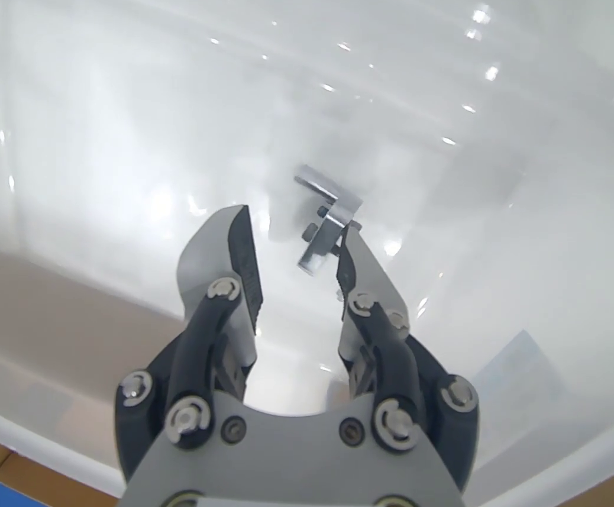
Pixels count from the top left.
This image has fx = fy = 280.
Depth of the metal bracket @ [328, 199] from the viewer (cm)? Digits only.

14.4

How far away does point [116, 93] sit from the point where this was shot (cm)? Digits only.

12.1

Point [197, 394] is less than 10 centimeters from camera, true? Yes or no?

Yes.

